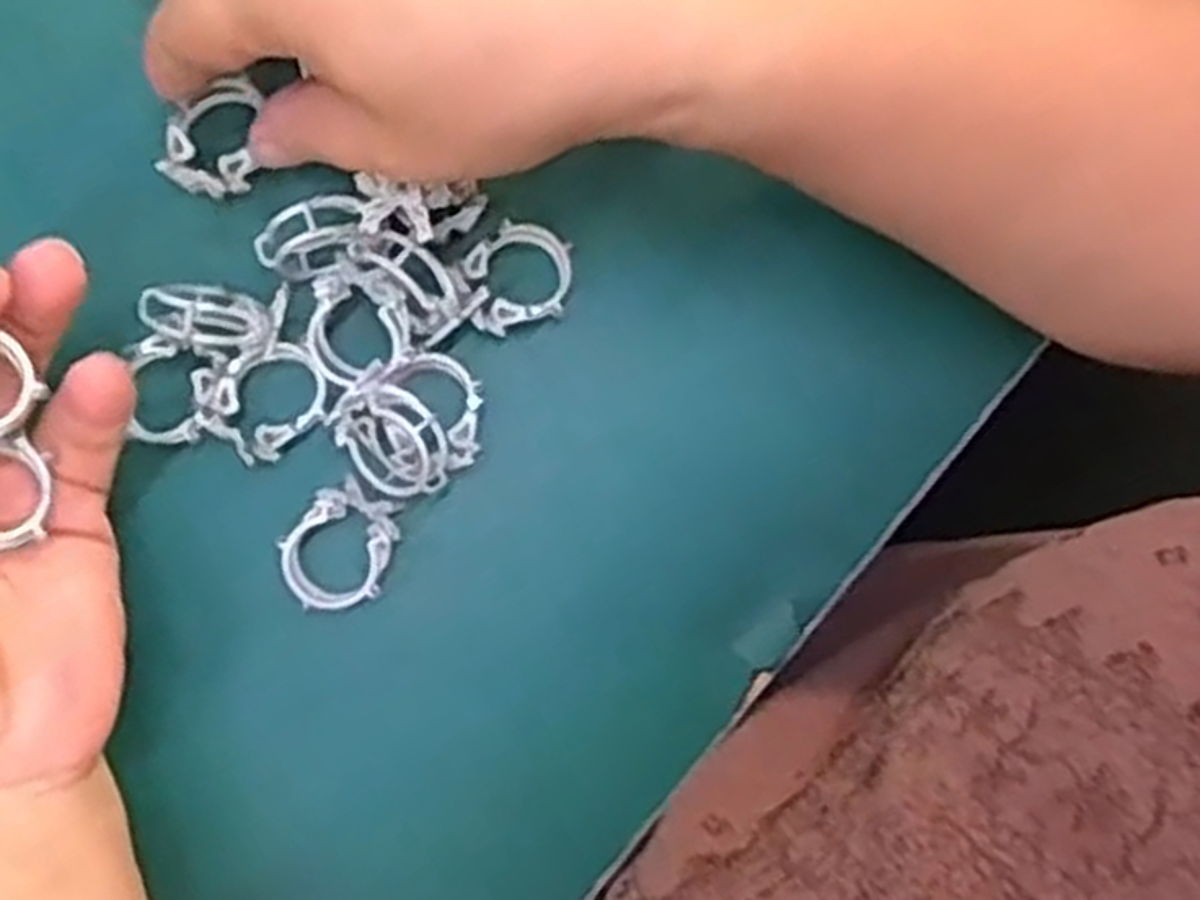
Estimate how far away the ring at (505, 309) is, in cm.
31.5
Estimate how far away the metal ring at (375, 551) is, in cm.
30.4
